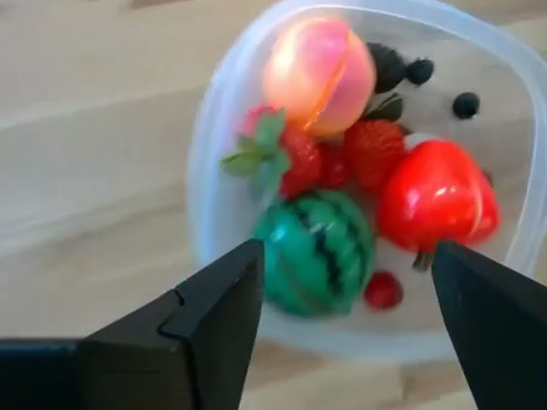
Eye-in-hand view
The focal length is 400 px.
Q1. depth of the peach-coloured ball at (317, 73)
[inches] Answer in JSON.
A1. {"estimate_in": 6.8}

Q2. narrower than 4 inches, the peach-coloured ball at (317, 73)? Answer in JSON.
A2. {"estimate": true}

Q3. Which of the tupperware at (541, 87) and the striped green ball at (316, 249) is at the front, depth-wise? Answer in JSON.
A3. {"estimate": "striped green ball"}

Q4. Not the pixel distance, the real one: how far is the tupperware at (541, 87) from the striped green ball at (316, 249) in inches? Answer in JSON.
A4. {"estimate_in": 7.0}

